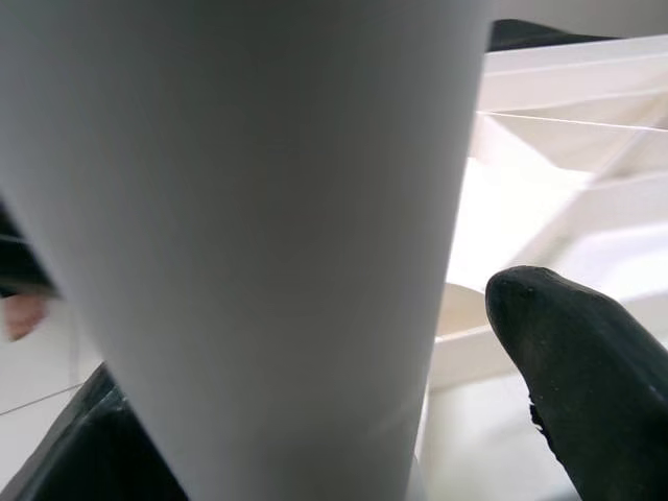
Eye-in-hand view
[request] Find the depth of the leg near <252, 240>. Give it in inches. Format: JSON
[reply] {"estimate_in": 2.3}
[request] Has pixel <114, 449> got more than 1 in of space between it and the camera? Format: JSON
[reply] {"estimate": true}
[request] From the camera, how far is pixel <141, 447> in inches? Format: JSON
[reply] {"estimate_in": 2.5}
[request] depth from camera for pixel <627, 375>
Give it in inches. Format: JSON
[reply] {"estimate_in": 2.4}
[request] Tell me how far into the scene pixel <64, 127> sits, measured from the camera. Give it in inches. Format: JSON
[reply] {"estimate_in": 1.8}
[request] Can you estimate how far pixel <309, 43> is from the leg near <252, 240> in inches? Format: JSON
[reply] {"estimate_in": 1.0}
